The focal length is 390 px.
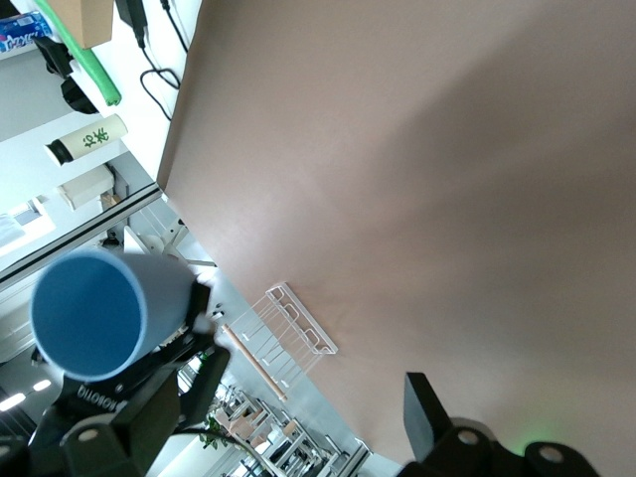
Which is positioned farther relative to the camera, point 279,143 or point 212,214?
point 212,214

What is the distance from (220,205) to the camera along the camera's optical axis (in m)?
0.997

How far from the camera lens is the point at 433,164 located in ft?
1.482

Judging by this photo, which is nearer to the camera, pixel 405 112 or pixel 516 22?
pixel 516 22

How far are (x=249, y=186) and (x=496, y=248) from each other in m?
0.522

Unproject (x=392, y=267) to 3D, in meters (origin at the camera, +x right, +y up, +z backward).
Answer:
(0.118, -0.046, -0.634)

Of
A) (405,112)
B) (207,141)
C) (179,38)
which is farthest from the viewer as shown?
(207,141)

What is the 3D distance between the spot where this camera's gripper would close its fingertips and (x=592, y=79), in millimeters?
320

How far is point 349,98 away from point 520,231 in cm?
25.7

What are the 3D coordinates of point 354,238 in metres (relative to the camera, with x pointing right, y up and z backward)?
(0.058, 0.002, -0.660)

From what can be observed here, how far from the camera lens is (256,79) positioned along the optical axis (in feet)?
1.923

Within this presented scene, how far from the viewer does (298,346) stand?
3.933 feet

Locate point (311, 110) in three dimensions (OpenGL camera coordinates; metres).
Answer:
(-0.013, 0.183, -0.543)

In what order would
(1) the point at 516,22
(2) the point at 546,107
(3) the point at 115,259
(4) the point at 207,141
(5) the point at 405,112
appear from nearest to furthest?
(3) the point at 115,259, (1) the point at 516,22, (2) the point at 546,107, (5) the point at 405,112, (4) the point at 207,141

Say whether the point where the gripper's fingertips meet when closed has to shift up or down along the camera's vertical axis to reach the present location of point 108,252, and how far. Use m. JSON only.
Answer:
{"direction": "up", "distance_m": 0.050}

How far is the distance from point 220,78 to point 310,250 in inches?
14.35

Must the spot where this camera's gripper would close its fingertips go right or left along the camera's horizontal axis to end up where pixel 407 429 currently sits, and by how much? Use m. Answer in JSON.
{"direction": "right", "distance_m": 0.043}

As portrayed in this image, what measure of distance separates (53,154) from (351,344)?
37.68 inches

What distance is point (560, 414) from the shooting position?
55.6 centimetres

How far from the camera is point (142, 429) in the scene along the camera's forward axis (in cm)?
12.0

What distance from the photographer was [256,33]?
52.7cm

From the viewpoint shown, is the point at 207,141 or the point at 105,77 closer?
the point at 207,141

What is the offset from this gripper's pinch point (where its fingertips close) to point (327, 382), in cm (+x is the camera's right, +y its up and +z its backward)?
(3.3, -40.8, -110.0)

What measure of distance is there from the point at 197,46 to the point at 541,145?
558mm

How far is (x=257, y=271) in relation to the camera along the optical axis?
1.097m

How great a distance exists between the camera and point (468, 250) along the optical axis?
494mm

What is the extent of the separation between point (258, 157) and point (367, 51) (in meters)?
0.345
